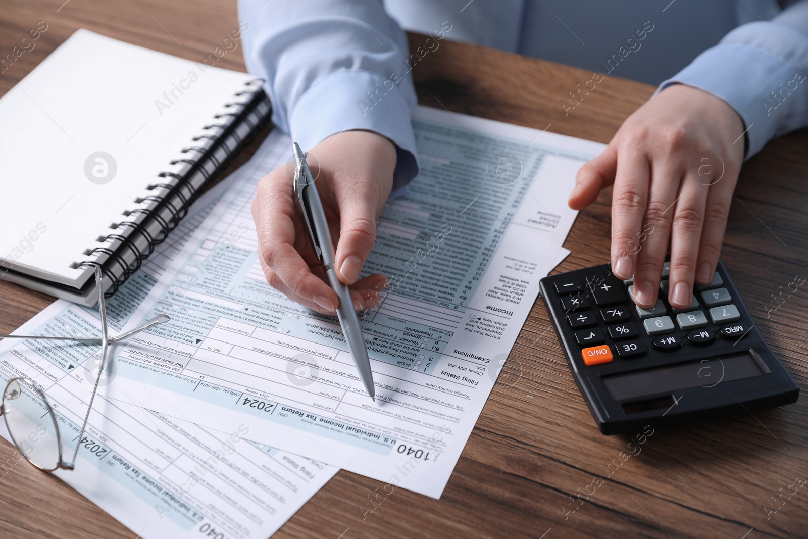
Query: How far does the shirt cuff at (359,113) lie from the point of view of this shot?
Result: The depth is 49.6cm.
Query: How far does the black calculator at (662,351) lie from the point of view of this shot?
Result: The depth is 39.5cm.
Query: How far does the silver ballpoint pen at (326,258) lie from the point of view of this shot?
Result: The depth is 41.8cm.
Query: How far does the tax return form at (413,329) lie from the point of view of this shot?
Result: The depth is 42.7cm.
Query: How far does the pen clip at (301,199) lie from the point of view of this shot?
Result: The depth is 42.6cm.
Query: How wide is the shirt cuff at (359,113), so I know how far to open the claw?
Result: Around 7.8cm, I'd say.
